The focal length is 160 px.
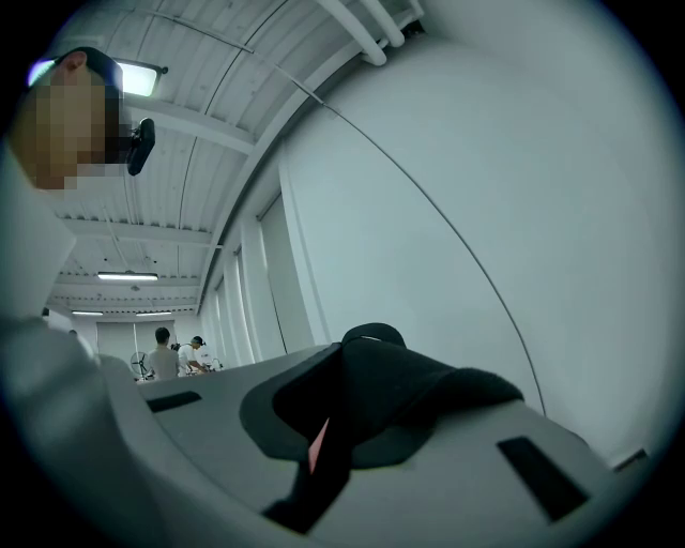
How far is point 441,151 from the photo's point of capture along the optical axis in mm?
496

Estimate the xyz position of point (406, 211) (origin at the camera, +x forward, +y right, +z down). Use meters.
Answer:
(0.591, 0.246, -0.221)

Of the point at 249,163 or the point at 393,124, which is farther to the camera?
the point at 249,163

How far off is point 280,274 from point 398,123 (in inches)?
57.51

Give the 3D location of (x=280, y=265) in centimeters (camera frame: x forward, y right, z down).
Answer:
(149.8, -60.5, -1.5)

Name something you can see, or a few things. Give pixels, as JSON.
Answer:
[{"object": "top strap", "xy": [396, 384]}]

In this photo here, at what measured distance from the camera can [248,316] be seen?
2.102 metres

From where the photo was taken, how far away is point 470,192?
17.45 inches

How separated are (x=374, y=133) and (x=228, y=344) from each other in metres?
4.130

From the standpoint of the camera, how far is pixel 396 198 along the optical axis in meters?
0.615

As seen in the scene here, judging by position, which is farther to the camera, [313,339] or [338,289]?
[313,339]

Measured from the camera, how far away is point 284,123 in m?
1.038

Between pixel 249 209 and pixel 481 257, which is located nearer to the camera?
pixel 481 257

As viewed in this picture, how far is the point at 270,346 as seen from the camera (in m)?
1.379

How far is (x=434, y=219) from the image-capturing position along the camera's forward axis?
1.723 ft

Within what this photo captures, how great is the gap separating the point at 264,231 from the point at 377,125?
1.584 m

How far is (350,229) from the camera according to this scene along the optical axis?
75.2 cm

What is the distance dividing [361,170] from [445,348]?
84.8 cm
